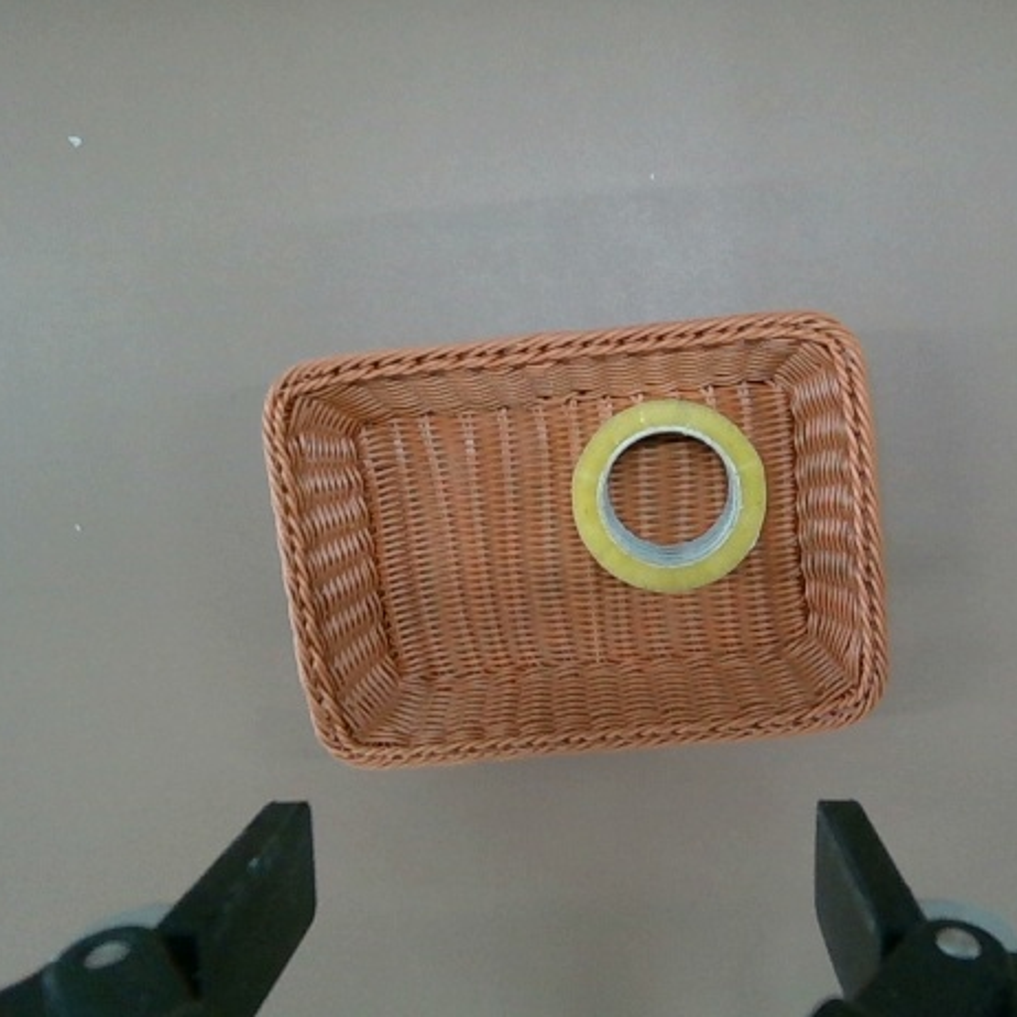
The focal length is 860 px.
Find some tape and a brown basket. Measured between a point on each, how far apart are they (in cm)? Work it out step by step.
Tape: pixel (654, 566), depth ≈ 49.3 cm
Brown basket: pixel (465, 632), depth ≈ 55.7 cm
Offset in the image plane ≈ 13.0 cm
Depth offset = 55.7 - 49.3 = 6.4 cm
Straight-line distance = √(offset in the image plane² + depth offset²) = √(13.0² + 6.4²) = 14.5 cm
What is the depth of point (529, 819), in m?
0.58
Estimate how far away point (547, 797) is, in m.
0.58
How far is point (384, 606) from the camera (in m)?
0.56
